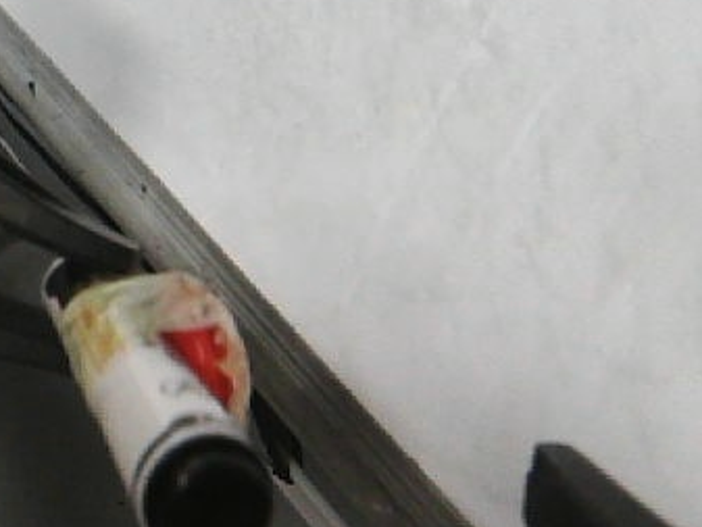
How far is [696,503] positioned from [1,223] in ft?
0.477

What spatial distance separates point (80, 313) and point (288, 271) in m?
0.109

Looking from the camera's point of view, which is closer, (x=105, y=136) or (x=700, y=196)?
(x=700, y=196)

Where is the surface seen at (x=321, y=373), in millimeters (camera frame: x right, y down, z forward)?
(-8, 28, 262)

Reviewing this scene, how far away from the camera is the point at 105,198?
30.2 cm

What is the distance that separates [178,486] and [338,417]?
0.146 metres

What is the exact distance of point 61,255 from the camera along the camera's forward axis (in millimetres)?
193

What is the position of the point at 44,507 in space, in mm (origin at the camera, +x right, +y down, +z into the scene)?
(-346, 276, 1132)

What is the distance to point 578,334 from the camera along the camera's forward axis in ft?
0.727

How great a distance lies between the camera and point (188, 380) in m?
0.132

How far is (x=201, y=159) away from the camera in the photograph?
284mm

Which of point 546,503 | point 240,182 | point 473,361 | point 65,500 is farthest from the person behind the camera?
point 65,500

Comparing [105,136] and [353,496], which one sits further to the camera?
[105,136]

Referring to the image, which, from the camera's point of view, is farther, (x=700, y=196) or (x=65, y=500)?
(x=65, y=500)

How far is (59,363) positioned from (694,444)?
125mm

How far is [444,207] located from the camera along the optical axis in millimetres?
239

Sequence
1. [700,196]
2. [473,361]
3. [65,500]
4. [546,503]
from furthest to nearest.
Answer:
[65,500] > [473,361] > [700,196] > [546,503]

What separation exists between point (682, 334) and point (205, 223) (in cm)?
13.2

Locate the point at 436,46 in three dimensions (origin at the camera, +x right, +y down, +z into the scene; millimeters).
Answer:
(19, -50, 238)

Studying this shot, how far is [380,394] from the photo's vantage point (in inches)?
9.96

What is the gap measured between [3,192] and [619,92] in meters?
0.124

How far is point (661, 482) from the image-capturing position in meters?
0.213

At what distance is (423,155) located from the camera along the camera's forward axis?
0.242m
